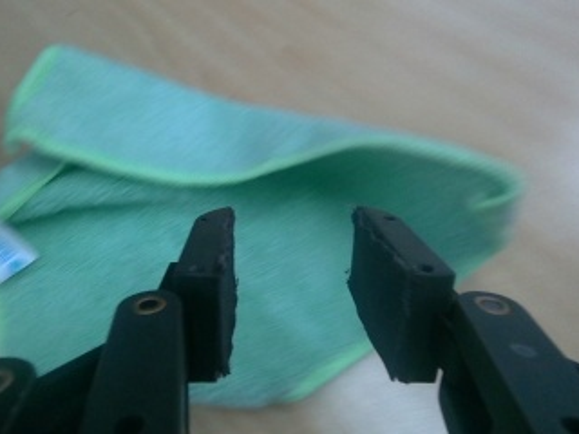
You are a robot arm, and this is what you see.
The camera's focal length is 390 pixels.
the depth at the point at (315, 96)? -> 243 millimeters
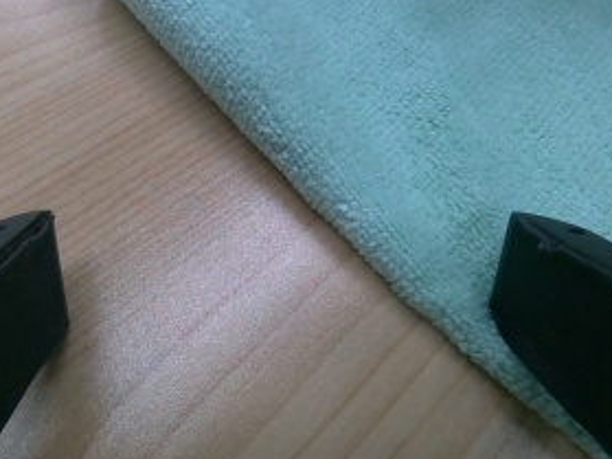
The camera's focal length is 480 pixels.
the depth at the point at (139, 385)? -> 89 millimeters
